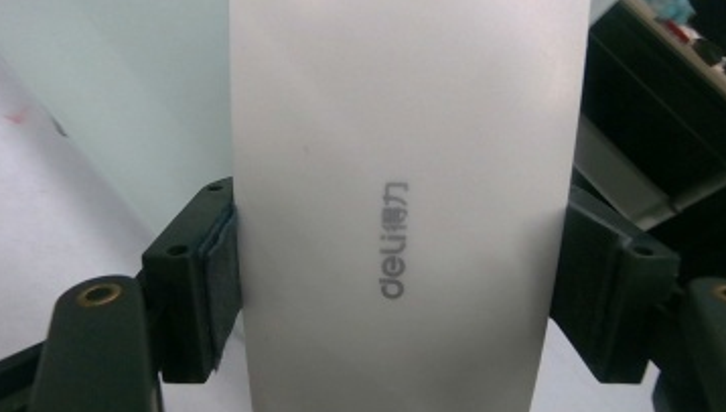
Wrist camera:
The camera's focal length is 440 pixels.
Kindly provide the distance between the spot at (408, 183) and the spot at (104, 61). Measure in mm.
A string stretched from the spot at (408, 183) to the spot at (104, 61) would measure 148 millimeters.
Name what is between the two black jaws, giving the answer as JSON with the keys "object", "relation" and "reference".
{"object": "white object with grey lettering", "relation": "between", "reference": "two black gripper jaws"}
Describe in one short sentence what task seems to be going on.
A gripper is grasping a white object marked with the deli brand.
Who's farther from the camera here, the surface at (581, 17) or the spot at (104, 61)?
Between the surface at (581, 17) and the spot at (104, 61), the object deeper in the scene is the spot at (104, 61).
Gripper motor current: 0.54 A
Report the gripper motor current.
0.54 A
How far does the surface at (67, 277) lie from the point of view of this shot in mm?
Looking through the camera, the surface at (67, 277) is about 164 millimeters away.
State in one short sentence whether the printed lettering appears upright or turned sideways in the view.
The lettering is turned sideways.
